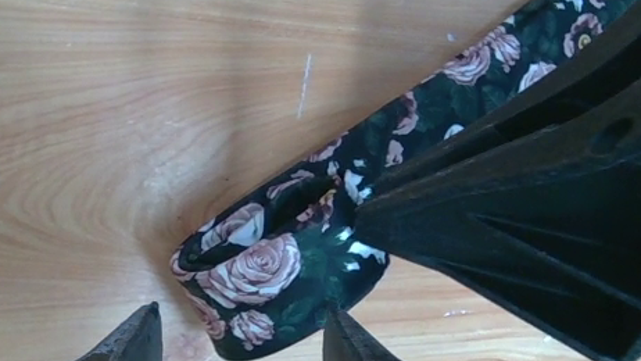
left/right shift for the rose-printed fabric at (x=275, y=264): 0.009 meters right
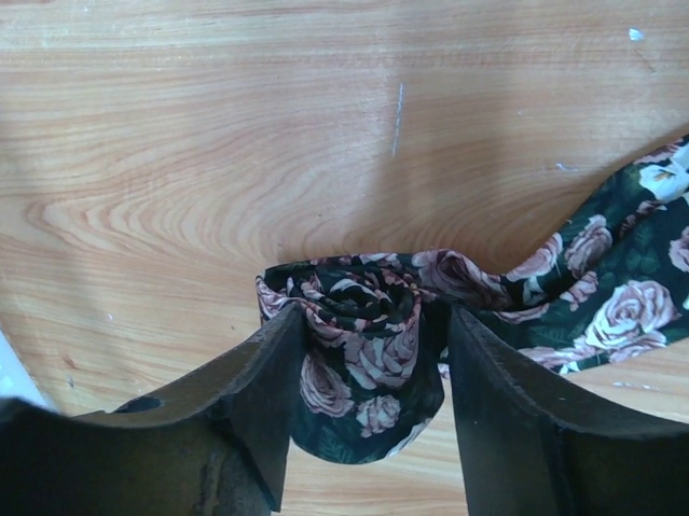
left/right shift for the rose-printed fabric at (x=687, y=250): 0.094 meters right
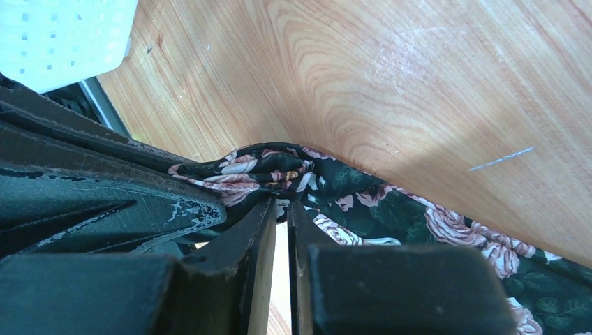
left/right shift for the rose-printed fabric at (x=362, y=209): 0.039 meters right
